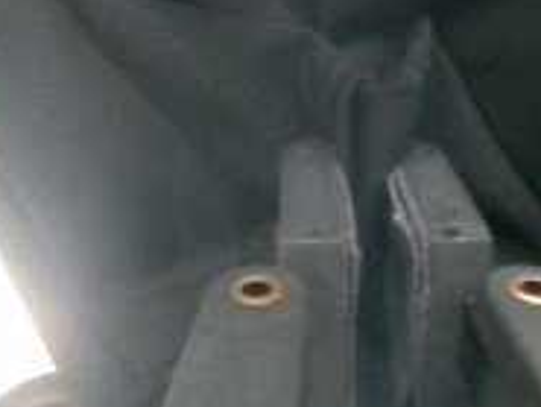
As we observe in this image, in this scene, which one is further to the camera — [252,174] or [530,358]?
[252,174]

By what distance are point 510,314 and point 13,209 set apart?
0.290 ft

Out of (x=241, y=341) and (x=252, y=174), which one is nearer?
(x=241, y=341)

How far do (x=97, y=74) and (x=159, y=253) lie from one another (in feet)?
0.111

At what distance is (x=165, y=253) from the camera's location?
0.388ft

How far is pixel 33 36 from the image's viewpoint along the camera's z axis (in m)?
0.113

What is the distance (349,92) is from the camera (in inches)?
4.11

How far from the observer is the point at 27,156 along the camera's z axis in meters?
0.113

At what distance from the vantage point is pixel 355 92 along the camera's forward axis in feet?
0.342

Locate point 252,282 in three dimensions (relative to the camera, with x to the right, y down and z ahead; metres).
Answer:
(-0.002, 0.009, 0.073)

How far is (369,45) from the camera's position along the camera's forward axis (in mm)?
109

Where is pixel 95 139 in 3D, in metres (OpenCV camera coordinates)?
(-0.031, -0.011, 0.113)

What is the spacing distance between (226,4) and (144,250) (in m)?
0.047

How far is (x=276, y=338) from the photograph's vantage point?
0.064 metres

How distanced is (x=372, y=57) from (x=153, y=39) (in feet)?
0.128

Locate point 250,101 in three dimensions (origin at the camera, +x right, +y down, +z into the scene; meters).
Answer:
(-0.004, -0.018, 0.113)

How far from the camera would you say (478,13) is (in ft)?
0.351

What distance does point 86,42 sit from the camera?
0.379ft

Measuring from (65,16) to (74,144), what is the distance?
0.025m

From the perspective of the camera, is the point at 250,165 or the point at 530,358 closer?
the point at 530,358
